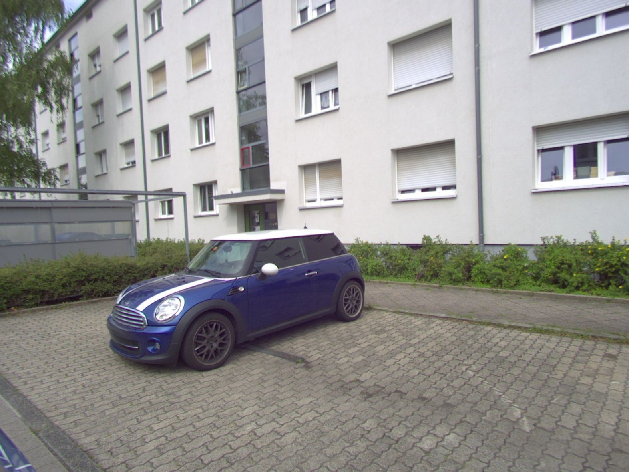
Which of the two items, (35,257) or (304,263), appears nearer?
(304,263)

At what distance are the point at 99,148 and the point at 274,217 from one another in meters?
14.4

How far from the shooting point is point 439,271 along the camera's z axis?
8.67m

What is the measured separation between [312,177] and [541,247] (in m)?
6.81

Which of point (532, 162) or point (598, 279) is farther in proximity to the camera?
point (532, 162)

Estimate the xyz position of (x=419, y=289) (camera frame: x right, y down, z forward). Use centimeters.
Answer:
(208, 102, 795)

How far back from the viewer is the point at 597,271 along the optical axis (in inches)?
281

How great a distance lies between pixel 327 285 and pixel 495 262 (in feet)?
13.6

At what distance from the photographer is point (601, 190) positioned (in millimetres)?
7816

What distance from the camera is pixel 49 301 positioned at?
26.6 feet

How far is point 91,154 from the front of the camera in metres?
23.5

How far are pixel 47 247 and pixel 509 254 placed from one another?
11.3 metres

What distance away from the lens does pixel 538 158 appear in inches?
343

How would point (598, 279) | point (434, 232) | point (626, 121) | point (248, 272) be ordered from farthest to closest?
point (434, 232), point (626, 121), point (598, 279), point (248, 272)

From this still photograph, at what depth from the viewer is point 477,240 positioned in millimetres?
9343

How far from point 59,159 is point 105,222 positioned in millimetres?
19743

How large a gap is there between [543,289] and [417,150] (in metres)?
4.77

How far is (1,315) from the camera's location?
23.2 ft

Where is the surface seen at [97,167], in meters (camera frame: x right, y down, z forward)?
(-12.92, -3.97, 23.48)

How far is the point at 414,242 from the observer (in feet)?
34.0

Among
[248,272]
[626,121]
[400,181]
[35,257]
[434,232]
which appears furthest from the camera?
[400,181]

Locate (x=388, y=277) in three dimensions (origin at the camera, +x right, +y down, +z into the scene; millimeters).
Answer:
(1678, 898, 9084)
